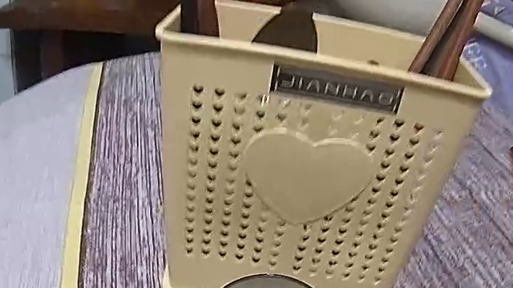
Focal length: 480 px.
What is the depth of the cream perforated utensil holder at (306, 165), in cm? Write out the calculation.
Actual span ~ 13.1 cm
Edge pixels: (161, 146), (445, 178)
Apparent span = sqrt((445 - 161)**2 + (178 - 146)**2) = 286 px
Distance = focal length * actual span / apparent span = 480 * 13.1 / 286 = 22.0 cm
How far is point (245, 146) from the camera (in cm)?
20.4
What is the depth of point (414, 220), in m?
0.226
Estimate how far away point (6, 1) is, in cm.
75.2
